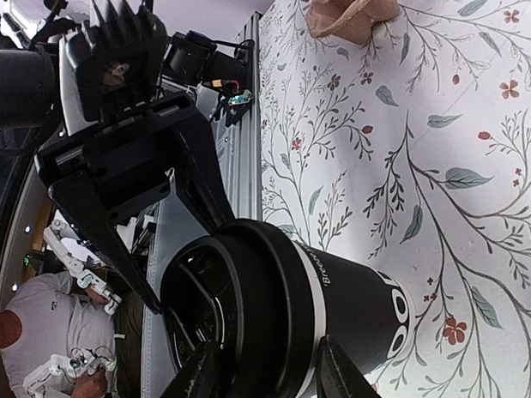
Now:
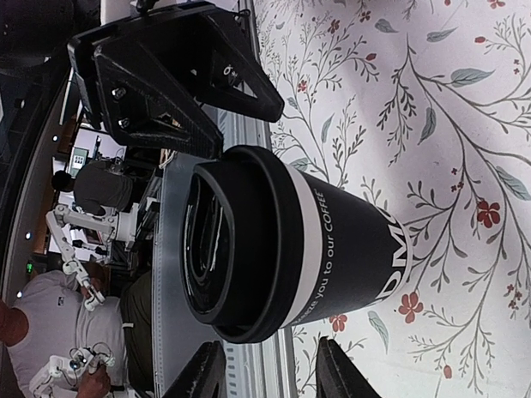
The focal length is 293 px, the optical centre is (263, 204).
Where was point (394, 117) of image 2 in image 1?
[381, 206]
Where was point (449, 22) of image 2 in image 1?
[454, 107]
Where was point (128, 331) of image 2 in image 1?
[119, 342]
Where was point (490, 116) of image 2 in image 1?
[477, 230]
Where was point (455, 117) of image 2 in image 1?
[441, 222]
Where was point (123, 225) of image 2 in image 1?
hidden
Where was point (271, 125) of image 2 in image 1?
[263, 179]
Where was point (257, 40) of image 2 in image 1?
[259, 77]
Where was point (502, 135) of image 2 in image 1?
[485, 254]
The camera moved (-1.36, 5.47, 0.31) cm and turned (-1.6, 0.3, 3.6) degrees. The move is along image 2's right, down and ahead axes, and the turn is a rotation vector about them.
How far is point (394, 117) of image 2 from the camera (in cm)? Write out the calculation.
Match in image 1: (381, 206)
Lens distortion: too large to triangulate
Depth ~ 19.4 cm
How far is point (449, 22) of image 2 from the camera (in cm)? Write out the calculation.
Match in image 1: (454, 107)
Lens distortion: too large to triangulate
Depth ~ 15.4 cm
